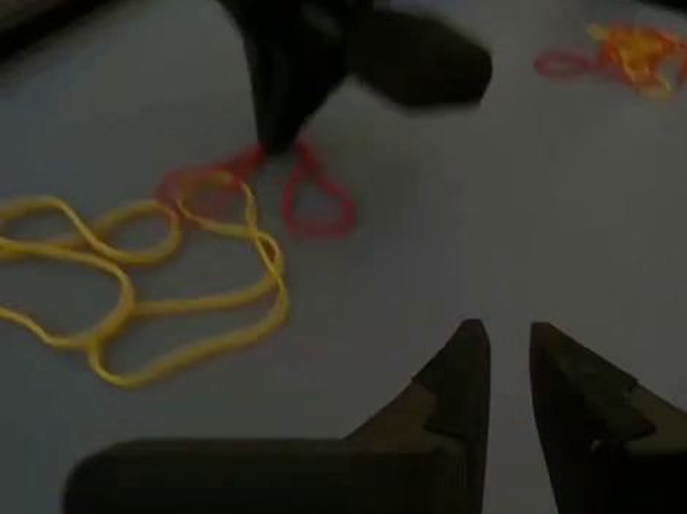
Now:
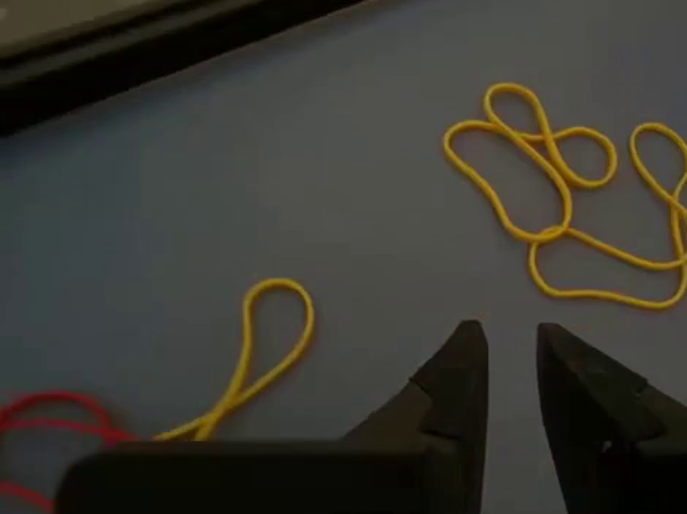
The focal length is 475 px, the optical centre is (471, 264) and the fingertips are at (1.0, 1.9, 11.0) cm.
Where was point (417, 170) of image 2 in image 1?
out of view
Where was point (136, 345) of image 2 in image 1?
out of view
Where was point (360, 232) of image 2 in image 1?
out of view
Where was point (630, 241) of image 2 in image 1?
[217, 285]
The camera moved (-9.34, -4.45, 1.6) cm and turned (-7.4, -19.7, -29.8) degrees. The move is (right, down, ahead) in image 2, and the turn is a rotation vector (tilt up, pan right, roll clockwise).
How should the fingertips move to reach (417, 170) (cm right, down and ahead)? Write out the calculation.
Match in image 1: out of view, so can't triangulate
Depth: about 20.4 cm
Right of the camera = (x - centre x) * depth / focal length = (417 - 471) * 20.4 / 475 = -2.3 cm
Down from the camera = (y - centre y) * depth / focal length = (170 - 264) * 20.4 / 475 = -4.0 cm
From the fingertips = (right, down, depth) - fingertips = (-2.3, -4.0, 20.4) - (1.0, 1.9, 11.0) = (-3.3, -5.9, 9.4) cm
Between the fingers? no
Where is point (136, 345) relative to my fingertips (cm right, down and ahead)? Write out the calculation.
Match in image 1: out of view, so can't triangulate
Depth: about 15.5 cm
Right of the camera: about -11.1 cm
Down from the camera: about 2.7 cm
From the fingertips = (right, down, depth) - fingertips = (-11.1, 2.7, 15.5) - (1.0, 1.9, 11.0) = (-12.1, 0.8, 4.5) cm
Between the fingers? no
